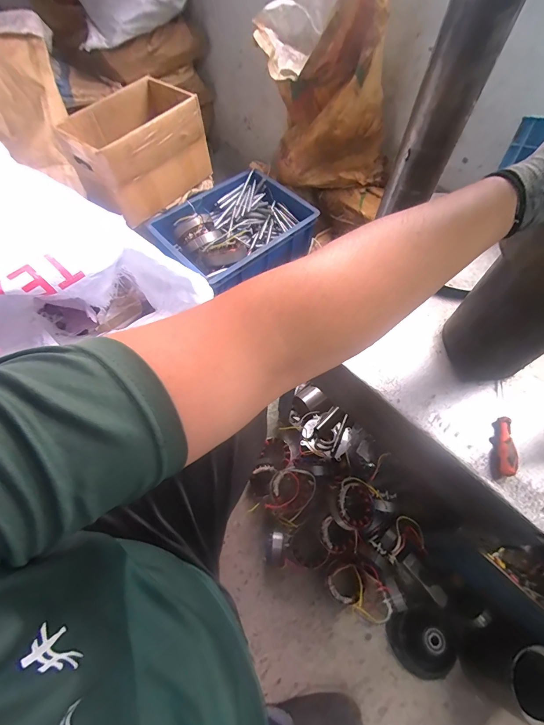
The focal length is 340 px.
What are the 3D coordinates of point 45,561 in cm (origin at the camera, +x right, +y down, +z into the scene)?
(-13.3, 11.7, 19.7)

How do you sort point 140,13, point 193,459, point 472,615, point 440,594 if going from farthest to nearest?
point 140,13
point 440,594
point 472,615
point 193,459

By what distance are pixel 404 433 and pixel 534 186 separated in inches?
24.76

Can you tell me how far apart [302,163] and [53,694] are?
1.200 meters

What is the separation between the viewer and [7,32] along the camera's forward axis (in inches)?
39.63

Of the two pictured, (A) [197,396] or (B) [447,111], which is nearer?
(A) [197,396]

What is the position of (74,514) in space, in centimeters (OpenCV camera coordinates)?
(-10.6, 8.1, 18.0)

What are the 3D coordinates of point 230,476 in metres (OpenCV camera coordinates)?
(-0.059, 0.162, 0.476)

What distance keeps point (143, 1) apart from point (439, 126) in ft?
4.284

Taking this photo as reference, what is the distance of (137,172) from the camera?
2.742 feet

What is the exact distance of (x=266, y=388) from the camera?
0.231 metres

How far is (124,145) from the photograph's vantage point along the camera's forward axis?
76.9 centimetres

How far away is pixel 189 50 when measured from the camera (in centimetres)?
125.9

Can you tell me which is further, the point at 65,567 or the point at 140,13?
the point at 140,13

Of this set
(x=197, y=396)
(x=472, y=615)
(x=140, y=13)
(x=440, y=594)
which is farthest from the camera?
(x=140, y=13)

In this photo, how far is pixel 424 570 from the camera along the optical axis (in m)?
0.754

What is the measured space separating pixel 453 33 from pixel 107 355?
437mm

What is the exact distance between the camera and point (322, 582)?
763 mm

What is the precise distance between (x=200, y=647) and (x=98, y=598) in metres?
0.124

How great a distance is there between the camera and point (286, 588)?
2.519ft

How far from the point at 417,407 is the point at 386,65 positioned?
0.974 metres

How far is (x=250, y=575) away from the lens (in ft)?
2.512
